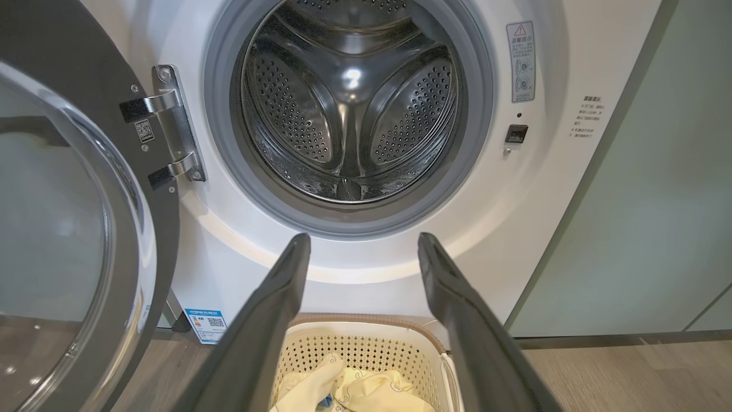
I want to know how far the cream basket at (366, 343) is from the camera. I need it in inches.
About 19.9 inches.
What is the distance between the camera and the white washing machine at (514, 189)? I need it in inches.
About 14.2 inches.
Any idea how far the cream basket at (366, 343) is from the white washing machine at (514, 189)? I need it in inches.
About 14.3 inches.
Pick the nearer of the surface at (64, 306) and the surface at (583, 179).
The surface at (64, 306).
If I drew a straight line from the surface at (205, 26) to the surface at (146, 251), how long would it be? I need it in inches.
About 8.6 inches.
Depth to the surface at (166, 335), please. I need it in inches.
About 24.4 inches.
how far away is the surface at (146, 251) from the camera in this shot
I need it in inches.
About 8.6 inches.
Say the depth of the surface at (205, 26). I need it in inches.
About 10.5 inches.
